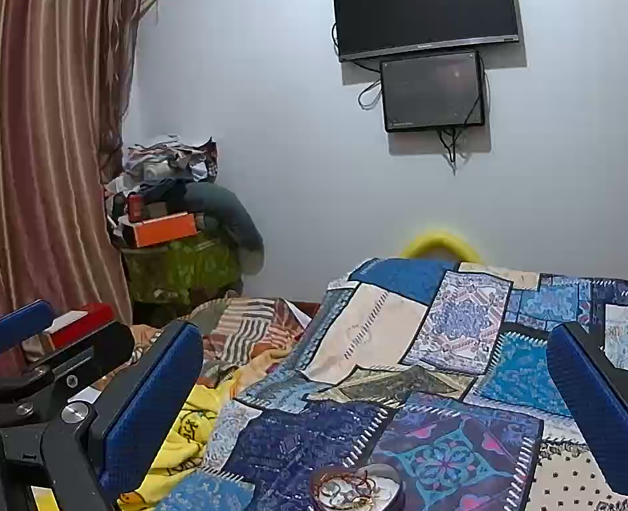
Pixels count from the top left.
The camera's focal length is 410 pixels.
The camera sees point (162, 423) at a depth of 93 mm.
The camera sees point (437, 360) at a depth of 740 mm.
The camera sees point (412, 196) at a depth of 1648 mm.
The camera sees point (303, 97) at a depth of 1741 mm.
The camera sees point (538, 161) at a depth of 1365 mm.
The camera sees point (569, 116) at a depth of 1252 mm.
